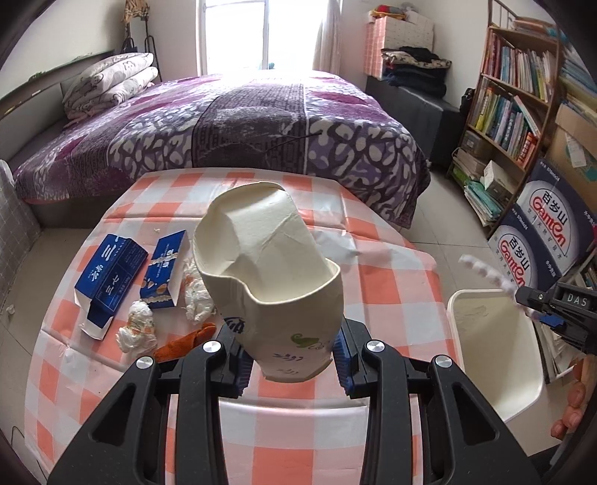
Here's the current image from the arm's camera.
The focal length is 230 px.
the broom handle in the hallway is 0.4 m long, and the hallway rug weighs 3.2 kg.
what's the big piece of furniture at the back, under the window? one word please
bed

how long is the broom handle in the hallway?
the broom handle is 0.4 m long.

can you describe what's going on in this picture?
a black gripper is holding a crumpled paper cup over a table with a checked cloth, which also has some blue packaging and crumpled bits of rubbish on it. behind the table there's a bed by a bright window, and a bookshelf full of books stands on the right. a pale open bin sits on the floor next to the table.

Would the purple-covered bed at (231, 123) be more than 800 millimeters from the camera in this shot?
No

